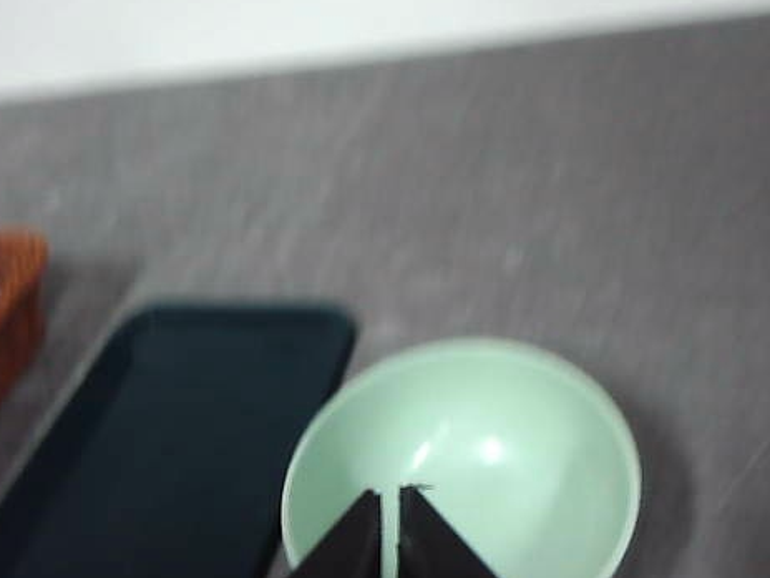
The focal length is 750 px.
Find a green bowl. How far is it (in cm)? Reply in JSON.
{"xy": [515, 442], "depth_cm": 35.2}
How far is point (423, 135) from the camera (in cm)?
56.2
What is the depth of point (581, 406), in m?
0.314
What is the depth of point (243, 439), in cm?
39.4
